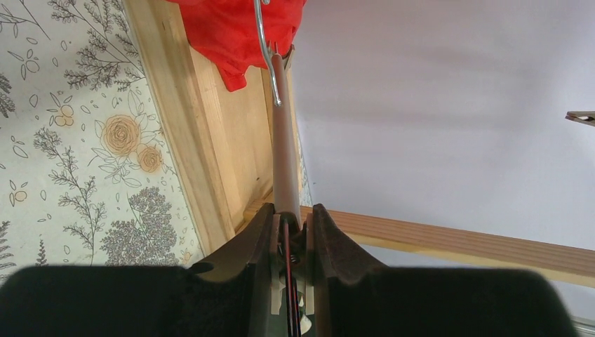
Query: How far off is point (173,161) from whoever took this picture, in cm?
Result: 34.6 cm
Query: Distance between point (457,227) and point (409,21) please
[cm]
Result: 49.5 cm
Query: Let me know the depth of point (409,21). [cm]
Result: 48.3 cm
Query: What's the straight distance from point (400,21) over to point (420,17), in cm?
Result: 3.1 cm
